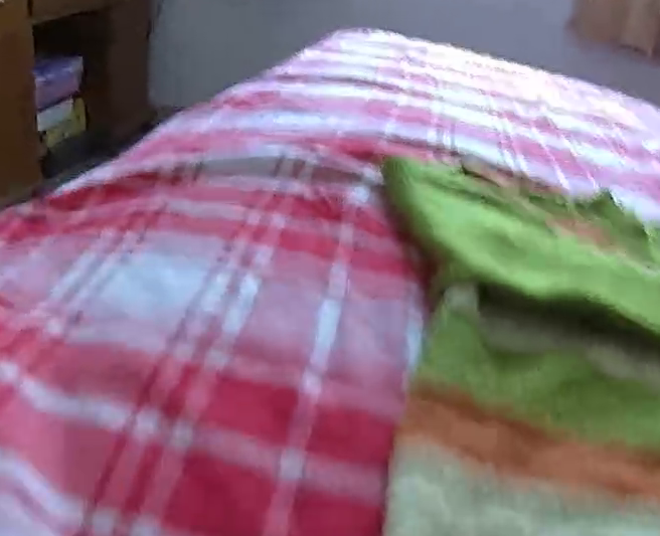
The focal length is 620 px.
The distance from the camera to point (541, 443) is 0.19 metres.
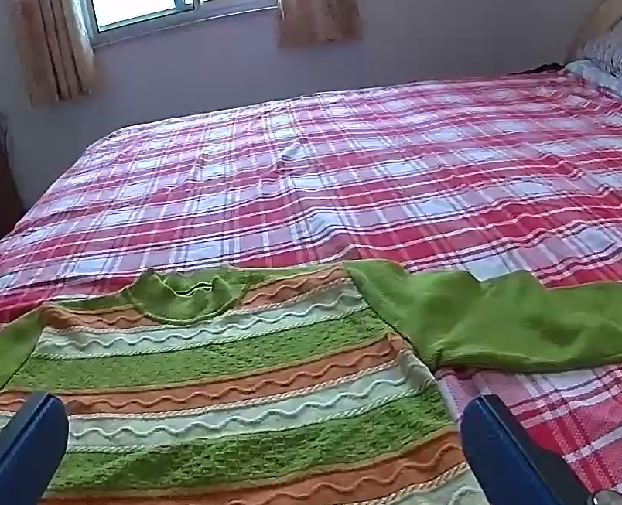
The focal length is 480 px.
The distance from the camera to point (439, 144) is 0.86 metres.
